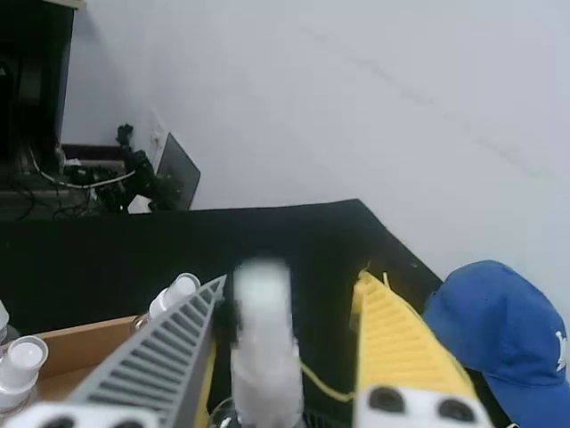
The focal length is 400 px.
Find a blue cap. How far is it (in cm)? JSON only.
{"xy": [493, 320], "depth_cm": 62.0}
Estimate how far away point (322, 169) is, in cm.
100.4
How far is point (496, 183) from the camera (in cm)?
69.9
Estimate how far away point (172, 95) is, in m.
1.57
